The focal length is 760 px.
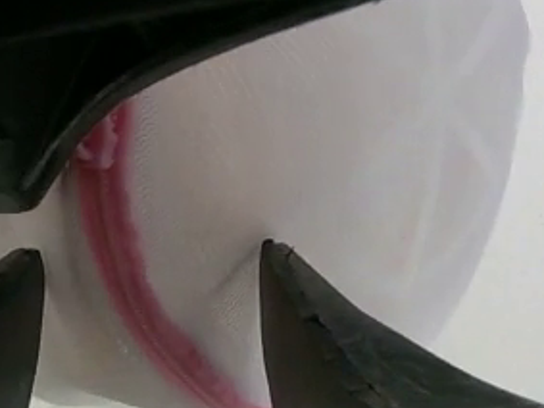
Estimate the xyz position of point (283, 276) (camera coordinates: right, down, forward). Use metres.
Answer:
(0.002, 0.012, 0.126)

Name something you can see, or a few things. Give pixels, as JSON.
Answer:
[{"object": "bag", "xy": [366, 181]}]

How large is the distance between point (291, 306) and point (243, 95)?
5.2 cm

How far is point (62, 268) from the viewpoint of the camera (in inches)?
5.55

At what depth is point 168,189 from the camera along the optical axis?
138 mm

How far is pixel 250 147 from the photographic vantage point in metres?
0.152

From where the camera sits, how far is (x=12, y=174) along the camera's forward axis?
112 millimetres

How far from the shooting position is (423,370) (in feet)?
0.293

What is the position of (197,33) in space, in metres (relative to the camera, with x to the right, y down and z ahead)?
(-0.007, -0.015, 0.068)

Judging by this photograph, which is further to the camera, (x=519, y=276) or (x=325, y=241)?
(x=519, y=276)

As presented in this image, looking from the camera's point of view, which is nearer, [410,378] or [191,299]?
[410,378]

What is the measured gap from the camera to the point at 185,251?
143mm

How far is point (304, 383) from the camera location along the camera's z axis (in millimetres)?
84

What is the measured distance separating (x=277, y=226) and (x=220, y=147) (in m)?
0.024

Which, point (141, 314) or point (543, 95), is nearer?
point (141, 314)

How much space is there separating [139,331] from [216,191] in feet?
0.099

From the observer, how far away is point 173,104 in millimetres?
136
